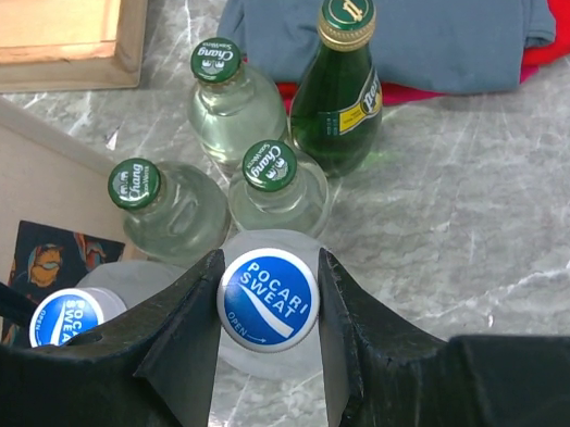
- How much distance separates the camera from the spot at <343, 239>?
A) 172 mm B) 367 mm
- B)
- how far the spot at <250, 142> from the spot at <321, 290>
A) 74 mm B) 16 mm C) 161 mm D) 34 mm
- C)
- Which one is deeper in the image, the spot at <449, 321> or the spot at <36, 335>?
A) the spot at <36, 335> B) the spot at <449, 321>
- B)
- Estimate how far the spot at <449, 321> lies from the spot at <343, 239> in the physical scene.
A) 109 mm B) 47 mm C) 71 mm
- A)
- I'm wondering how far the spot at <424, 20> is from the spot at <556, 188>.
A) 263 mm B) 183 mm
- B)
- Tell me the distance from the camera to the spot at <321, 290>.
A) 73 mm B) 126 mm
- B)
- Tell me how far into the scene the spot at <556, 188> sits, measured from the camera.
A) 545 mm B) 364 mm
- B)
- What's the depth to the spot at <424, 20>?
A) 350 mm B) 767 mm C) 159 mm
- A)
